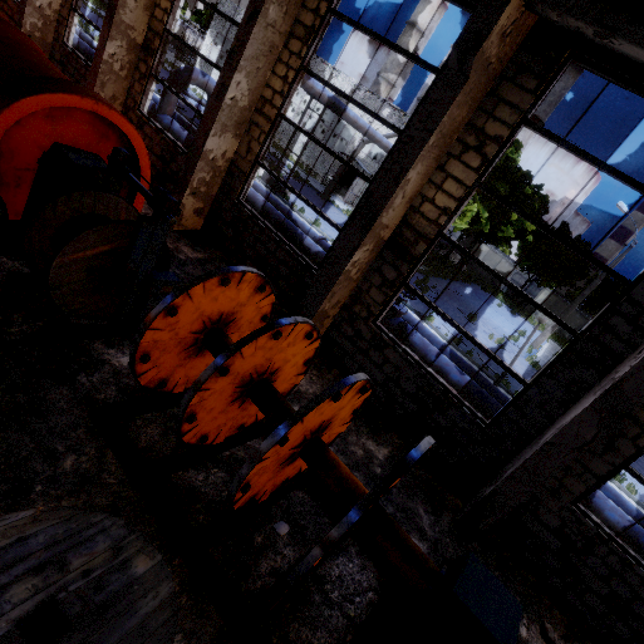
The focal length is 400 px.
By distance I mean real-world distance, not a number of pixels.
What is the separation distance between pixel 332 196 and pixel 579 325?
2915 centimetres

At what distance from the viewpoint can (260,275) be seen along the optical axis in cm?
483

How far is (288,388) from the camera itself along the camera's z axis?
212 inches

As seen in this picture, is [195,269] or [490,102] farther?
[195,269]

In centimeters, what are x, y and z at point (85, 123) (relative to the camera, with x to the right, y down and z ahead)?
(-360, -300, 648)

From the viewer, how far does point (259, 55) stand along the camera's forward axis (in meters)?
8.51

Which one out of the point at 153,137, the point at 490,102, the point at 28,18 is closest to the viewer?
the point at 490,102

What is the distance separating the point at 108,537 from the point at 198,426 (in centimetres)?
147

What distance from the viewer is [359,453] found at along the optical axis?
662cm

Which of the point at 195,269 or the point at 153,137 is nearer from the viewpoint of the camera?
the point at 195,269

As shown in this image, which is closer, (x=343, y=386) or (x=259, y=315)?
(x=343, y=386)

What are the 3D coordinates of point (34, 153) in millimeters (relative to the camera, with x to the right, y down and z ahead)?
(-4234, -2457, 6261)

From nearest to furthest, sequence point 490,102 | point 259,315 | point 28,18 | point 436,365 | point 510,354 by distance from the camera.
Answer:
point 259,315, point 490,102, point 436,365, point 28,18, point 510,354

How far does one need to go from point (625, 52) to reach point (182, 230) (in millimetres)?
8690

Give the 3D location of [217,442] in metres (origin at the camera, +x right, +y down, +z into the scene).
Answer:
(-1.28, 1.49, 4.89)

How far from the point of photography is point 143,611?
2.65 m

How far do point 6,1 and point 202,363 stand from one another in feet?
57.6

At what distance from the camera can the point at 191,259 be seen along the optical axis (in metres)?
9.11

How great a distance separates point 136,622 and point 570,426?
550 cm

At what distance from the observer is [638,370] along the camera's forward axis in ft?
16.3

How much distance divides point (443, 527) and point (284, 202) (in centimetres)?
1814

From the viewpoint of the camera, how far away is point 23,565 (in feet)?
8.32

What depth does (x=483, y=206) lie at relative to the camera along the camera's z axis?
1124 inches
